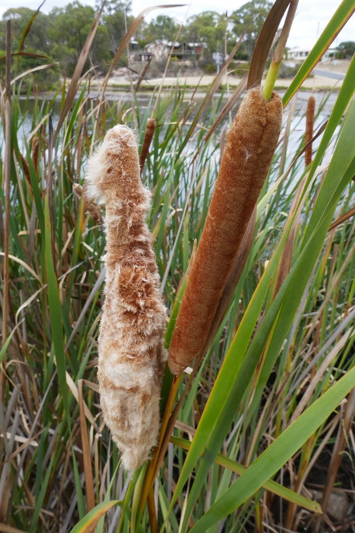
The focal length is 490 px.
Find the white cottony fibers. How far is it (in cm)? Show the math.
Pixel: (128, 301)
Edges: (120, 125), (136, 466)
Size in pixels = sqrt((136 - 120)^2 + (466 - 125)^2) = 341 px
True size: about 23.2 cm
Depth = focal length * true size / size in pixels = 490 * 23.2 / 341 = 33.3 cm
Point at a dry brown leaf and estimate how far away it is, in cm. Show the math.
Pixel: (86, 451)
Edges: (80, 379), (90, 509)
Size in pixels = sqrt((90 - 80)^2 + (509 - 379)^2) = 130 px
True size: about 12.7 cm
Depth = focal length * true size / size in pixels = 490 * 12.7 / 130 = 47.9 cm
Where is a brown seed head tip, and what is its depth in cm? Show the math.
Pixel: (226, 221)
Edges: (176, 372), (272, 93)
Size in pixels = sqrt((272 - 176)^2 + (372 - 93)^2) = 295 px
True size: about 16.6 cm
Depth = focal length * true size / size in pixels = 490 * 16.6 / 295 = 27.6 cm
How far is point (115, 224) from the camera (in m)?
0.326
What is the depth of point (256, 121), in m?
0.254
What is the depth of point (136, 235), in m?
0.330
